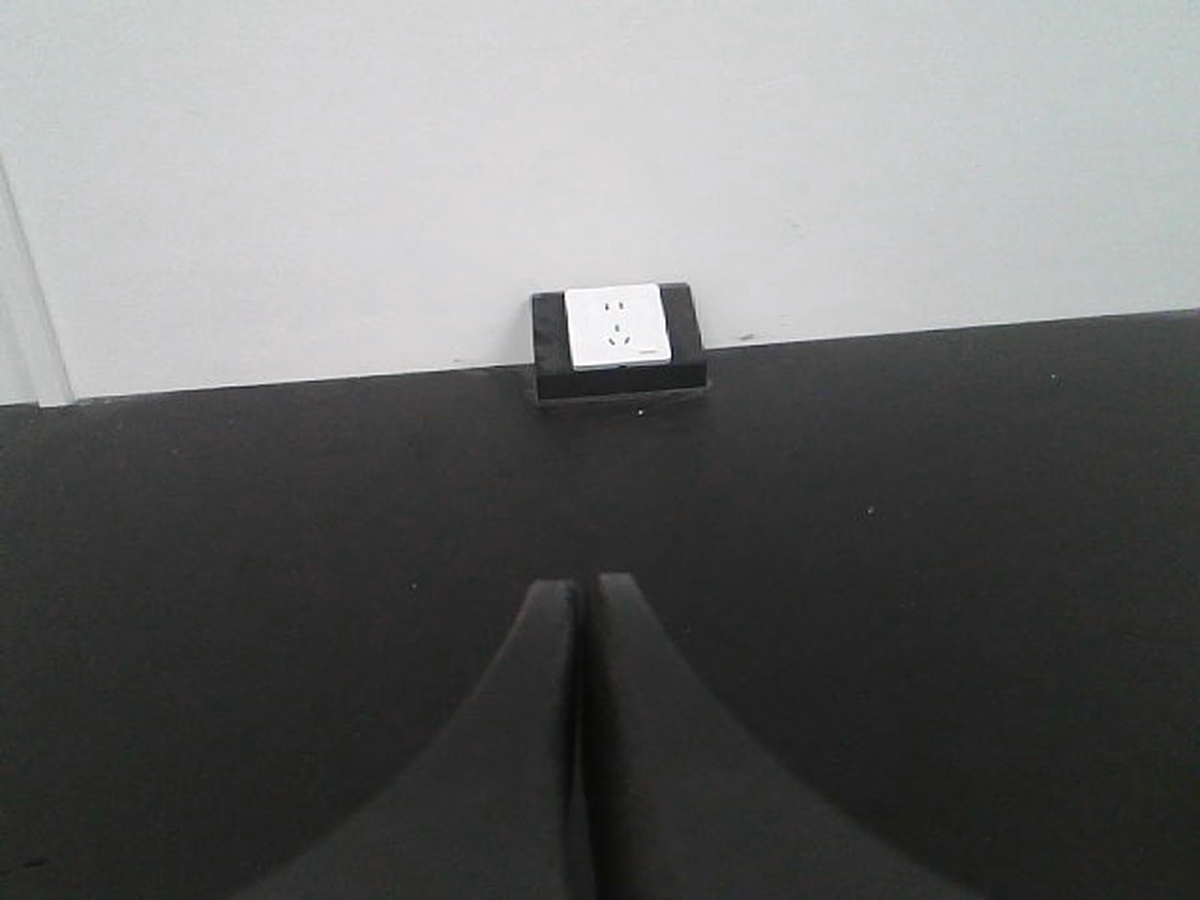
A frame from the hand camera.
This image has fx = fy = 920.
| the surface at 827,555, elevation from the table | 0 millimetres |
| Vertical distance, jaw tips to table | 249 millimetres |
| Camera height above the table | 327 millimetres |
